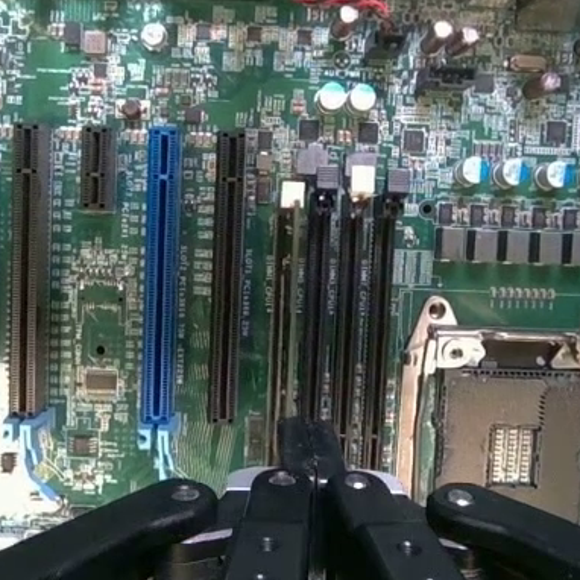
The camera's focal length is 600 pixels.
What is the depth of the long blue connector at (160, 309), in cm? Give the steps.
True span ~ 9.0 cm
Endpoints: (157, 426), (165, 127)
Apparent span = sqrt((165 - 157)**2 + (426 - 127)**2) = 299 px
Distance = focal length * true span / apparent span = 600 * 9.0 / 299 = 18.1 cm
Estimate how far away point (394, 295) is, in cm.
19.1
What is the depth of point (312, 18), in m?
0.18
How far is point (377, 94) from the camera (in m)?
0.19
